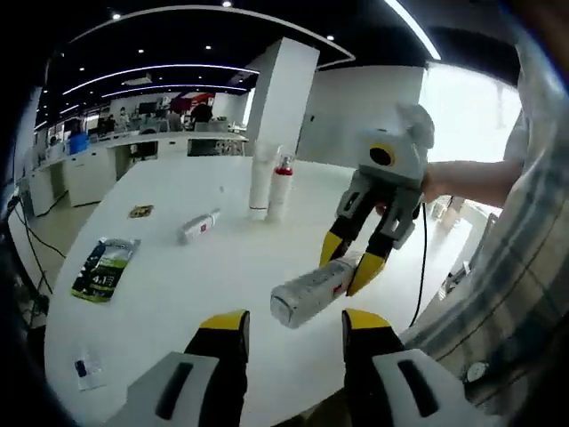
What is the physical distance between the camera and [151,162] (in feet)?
2.51

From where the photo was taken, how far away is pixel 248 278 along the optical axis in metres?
0.28

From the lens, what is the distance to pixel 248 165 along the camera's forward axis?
91.9cm

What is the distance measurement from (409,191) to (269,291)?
23.0cm

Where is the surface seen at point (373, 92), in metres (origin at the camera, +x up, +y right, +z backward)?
(1.970, 1.205, -2.090)

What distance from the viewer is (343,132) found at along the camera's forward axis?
2690 millimetres

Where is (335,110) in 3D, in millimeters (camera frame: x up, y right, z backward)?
(1956, 730, -2719)

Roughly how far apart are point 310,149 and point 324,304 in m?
3.55

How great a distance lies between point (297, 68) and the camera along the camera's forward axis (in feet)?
6.88

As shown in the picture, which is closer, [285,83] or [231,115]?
[285,83]

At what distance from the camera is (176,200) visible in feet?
1.49

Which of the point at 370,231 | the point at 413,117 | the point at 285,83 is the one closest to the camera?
the point at 413,117

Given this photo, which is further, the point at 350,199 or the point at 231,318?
the point at 350,199

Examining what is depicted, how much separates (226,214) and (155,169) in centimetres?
56.6

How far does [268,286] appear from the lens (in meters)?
0.28

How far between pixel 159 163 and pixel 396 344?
108.7 cm

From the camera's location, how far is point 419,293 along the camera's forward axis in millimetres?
309
